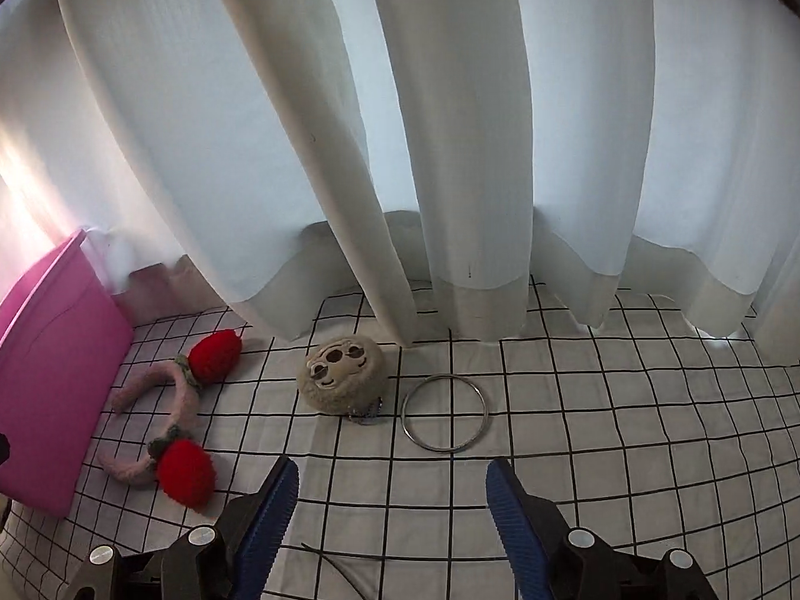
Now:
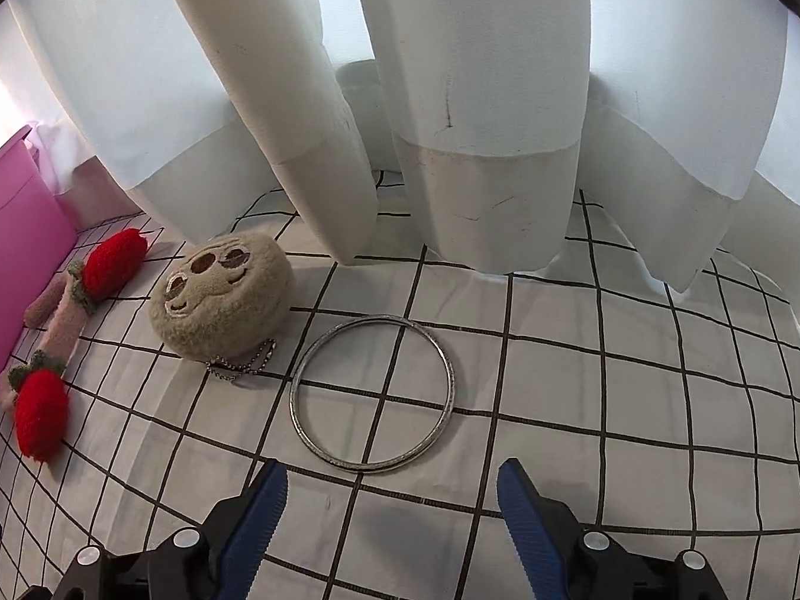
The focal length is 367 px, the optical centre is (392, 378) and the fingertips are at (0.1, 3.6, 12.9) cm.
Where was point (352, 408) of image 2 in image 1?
[438, 423]
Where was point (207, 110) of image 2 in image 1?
[284, 242]
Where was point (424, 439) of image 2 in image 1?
[478, 431]
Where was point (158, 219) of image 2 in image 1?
[257, 322]
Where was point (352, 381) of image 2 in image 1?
[434, 411]
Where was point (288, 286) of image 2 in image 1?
[385, 364]
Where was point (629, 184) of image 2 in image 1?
[559, 272]
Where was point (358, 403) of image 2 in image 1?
[441, 420]
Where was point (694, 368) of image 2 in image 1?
[610, 368]
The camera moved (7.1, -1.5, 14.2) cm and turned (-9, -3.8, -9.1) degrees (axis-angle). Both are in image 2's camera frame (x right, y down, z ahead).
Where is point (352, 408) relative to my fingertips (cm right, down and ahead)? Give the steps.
Same point in image 1: (438, 423)
Lens distortion: small
Without the rotation = (438, 423) rotated by (9, 3.8, 9.1) degrees = (459, 374)
Disparity in x = 459 - 352 = 107 px
Pixels from centre = 459 - 392 = 67 px
Depth = (focal length * move right - pixels from centre * move ahead) / disparity = (367 * 7.1 - 67 * 14.2) / 107 = (2605.7 - 951.4) / 107 = 1654.3 / 107 = 15.5 cm
Right of the camera = (x - centre x) * depth / focal length = (352 - 392) * 15.5 / 367 = -1.7 cm
Down from the camera = (y - centre y) * depth / focal length = (408 - 378) * 15.5 / 367 = 1.3 cm
Offset = (right, down, depth) - fingertips = (-1.7, 1.3, 15.5) - (0.1, 3.6, 12.9) = (-1.8, -2.3, 2.6) cm
Would closing now pinch that exact spot? no
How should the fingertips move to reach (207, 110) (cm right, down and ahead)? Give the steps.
Same point in image 1: (284, 242)
Lens distortion: too large to triangulate
Depth by eye ~ 18.3 cm
Right of the camera ~ -13.1 cm
Down from the camera ~ -19.1 cm
Offset = (right, down, depth) - fingertips = (-13.1, -19.1, 18.3) - (0.1, 3.6, 12.9) = (-13.2, -22.7, 5.4) cm
Would closing now pinch that exact spot? no
